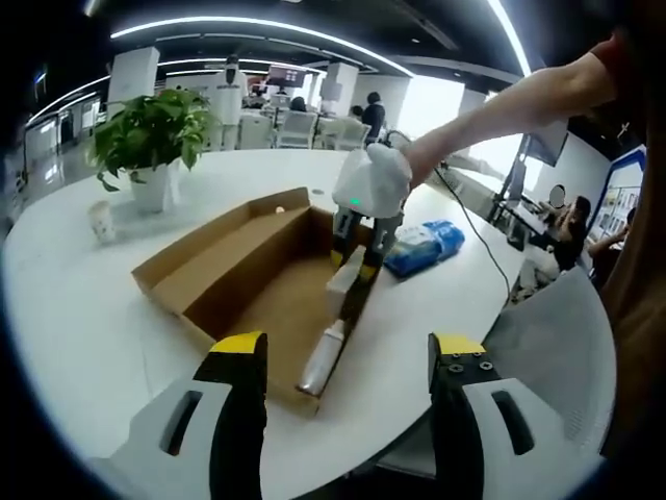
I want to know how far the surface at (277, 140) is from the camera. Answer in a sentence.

In camera coordinates, the surface at (277, 140) has a depth of 2.802 m.

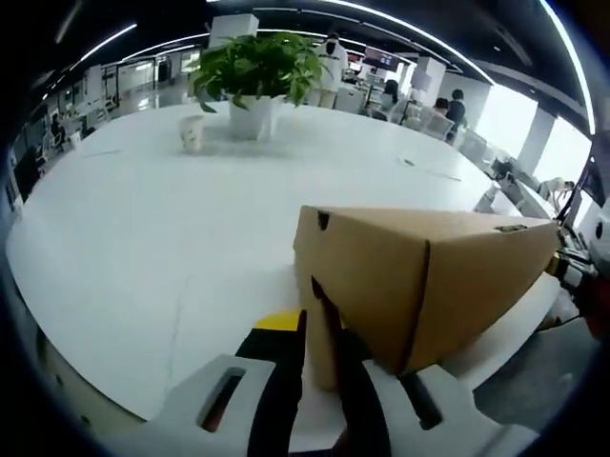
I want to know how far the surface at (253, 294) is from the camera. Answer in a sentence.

In camera coordinates, the surface at (253, 294) has a depth of 0.206 m.

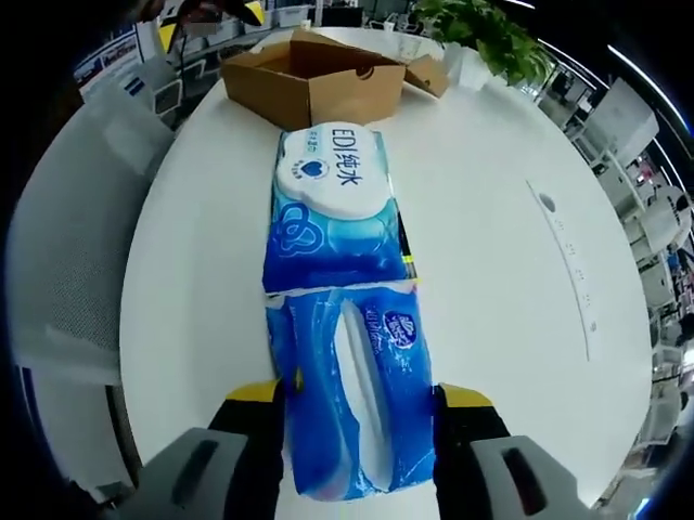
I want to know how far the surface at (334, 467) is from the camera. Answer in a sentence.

In camera coordinates, the surface at (334, 467) has a depth of 0.085 m.

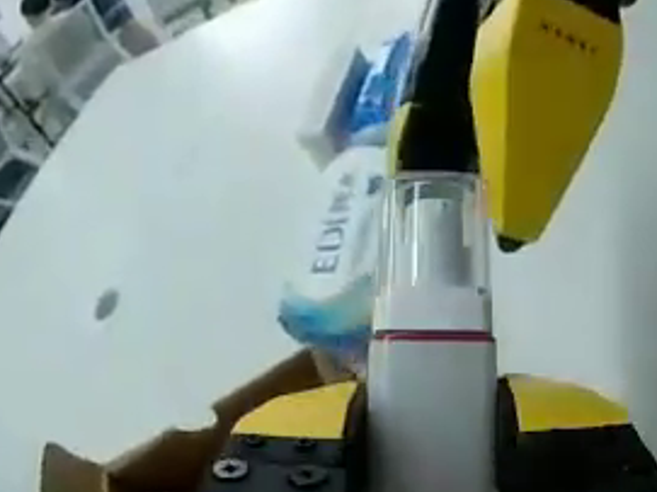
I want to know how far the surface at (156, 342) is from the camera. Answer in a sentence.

In camera coordinates, the surface at (156, 342) has a depth of 0.442 m.

